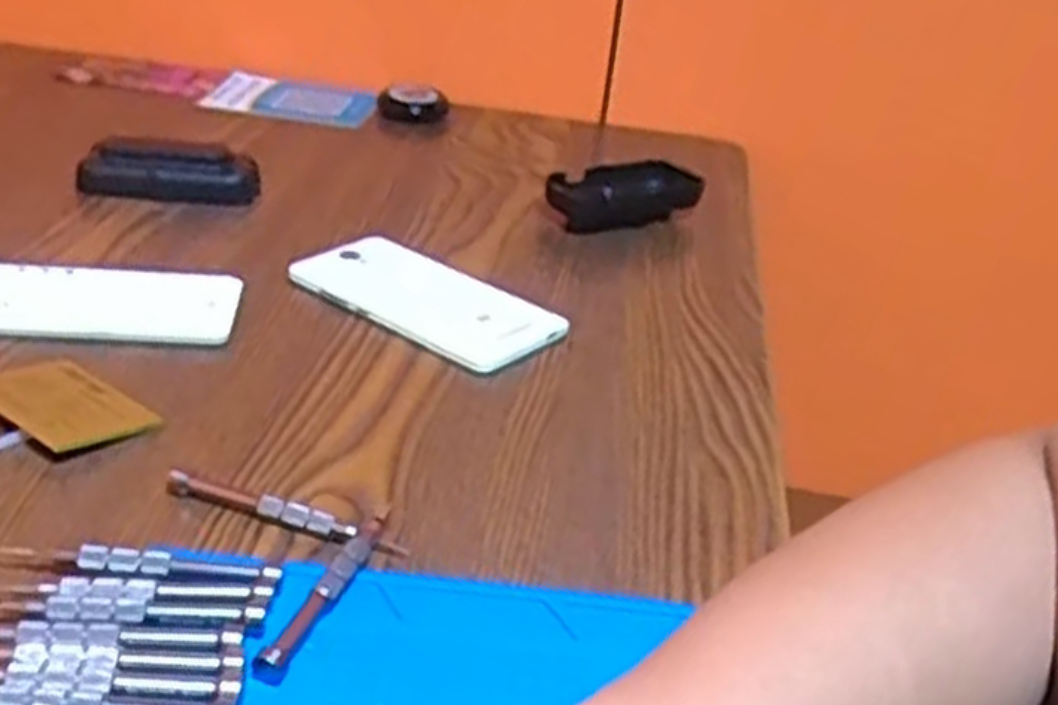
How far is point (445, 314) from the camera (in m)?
0.629
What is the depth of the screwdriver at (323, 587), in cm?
42.7
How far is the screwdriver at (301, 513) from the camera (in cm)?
46.2
